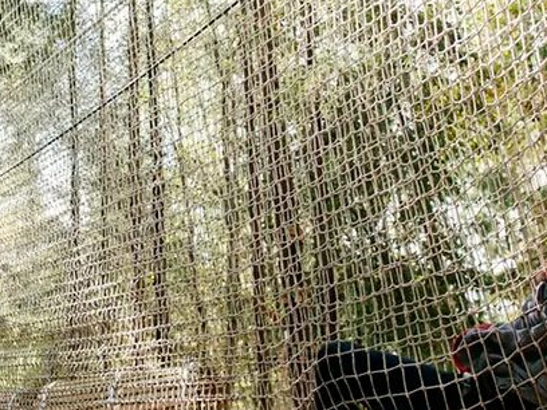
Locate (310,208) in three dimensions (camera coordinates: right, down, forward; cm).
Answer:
(7, 1, 177)

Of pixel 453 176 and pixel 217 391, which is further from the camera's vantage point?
pixel 217 391

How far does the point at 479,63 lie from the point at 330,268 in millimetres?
474

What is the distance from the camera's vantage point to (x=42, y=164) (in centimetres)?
256

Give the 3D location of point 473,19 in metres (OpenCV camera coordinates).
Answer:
(0.31, -0.30, 1.51)

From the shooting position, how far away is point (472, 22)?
4.98ft

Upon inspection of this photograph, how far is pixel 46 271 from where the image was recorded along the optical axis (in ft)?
8.21

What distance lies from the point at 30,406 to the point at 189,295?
794 millimetres

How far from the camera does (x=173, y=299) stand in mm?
2096

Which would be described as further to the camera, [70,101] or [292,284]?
[70,101]

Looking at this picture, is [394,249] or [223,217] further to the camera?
[223,217]

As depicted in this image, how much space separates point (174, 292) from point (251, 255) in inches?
10.8

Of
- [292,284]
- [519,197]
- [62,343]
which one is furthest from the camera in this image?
[62,343]

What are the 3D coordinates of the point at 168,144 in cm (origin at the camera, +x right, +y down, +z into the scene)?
(-25, -14, 216)

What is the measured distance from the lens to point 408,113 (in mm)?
1599

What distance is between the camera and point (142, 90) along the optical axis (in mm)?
2217

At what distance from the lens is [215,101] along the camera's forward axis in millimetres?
2063

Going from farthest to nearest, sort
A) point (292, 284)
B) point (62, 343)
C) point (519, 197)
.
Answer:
point (62, 343) > point (292, 284) > point (519, 197)

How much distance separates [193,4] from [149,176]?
0.42 m

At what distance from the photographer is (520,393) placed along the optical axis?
1571 mm

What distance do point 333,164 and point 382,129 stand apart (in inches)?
5.6

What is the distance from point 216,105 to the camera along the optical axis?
6.77 ft

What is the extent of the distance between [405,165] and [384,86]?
0.15 meters
